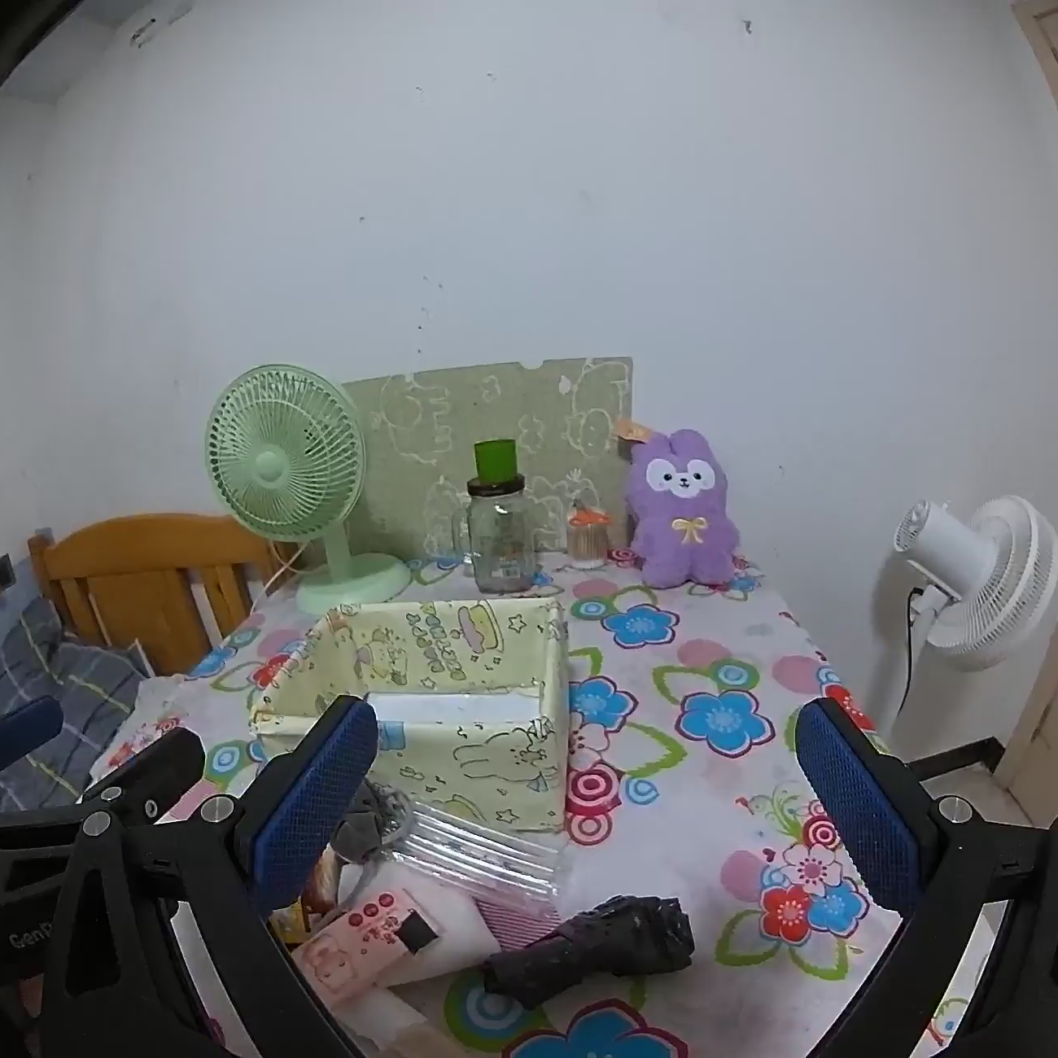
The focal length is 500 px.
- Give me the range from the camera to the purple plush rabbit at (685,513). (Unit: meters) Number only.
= 0.612
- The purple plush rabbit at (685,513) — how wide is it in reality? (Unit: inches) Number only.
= 4.8
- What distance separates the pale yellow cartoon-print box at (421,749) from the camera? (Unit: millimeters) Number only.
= 255
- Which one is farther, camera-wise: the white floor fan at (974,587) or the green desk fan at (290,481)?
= white floor fan
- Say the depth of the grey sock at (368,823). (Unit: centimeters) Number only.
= 23.0
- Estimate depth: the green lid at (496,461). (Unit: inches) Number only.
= 22.9
